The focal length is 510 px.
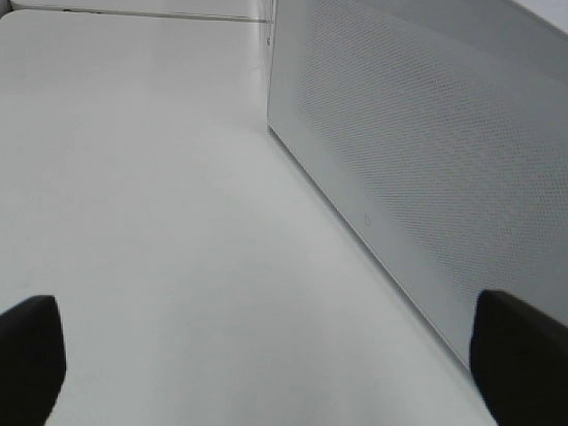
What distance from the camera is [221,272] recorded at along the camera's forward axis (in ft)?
1.345

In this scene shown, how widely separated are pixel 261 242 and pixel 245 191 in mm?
60

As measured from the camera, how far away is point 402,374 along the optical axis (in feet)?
1.196

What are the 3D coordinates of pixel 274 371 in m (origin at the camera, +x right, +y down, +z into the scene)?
(-0.007, 0.111, 0.360)

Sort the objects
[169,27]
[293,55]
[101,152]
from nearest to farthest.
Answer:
[293,55] < [101,152] < [169,27]

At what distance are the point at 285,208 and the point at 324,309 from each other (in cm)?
10.4

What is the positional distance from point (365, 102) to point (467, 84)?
0.096 meters

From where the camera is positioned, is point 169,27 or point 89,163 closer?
point 89,163

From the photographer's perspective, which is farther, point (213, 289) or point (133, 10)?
point (133, 10)

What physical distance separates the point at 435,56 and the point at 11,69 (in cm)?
48.2

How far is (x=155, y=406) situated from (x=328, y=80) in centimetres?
27.0

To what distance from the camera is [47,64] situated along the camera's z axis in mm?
576

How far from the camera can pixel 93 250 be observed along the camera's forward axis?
417 millimetres

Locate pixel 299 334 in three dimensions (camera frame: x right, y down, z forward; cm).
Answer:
(1.1, 9.0, 37.9)

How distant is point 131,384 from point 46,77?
37.5 cm

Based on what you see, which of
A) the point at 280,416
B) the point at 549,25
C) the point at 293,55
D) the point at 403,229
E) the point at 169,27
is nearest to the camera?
the point at 549,25

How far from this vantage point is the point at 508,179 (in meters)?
0.281

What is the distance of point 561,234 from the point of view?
263 mm

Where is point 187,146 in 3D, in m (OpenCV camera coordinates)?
(-0.096, -0.066, 0.501)

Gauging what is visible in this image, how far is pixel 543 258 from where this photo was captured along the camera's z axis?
0.911 feet

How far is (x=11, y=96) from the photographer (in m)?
0.537

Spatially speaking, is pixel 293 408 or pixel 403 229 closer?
pixel 293 408

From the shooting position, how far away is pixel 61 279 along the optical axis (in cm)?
39.8
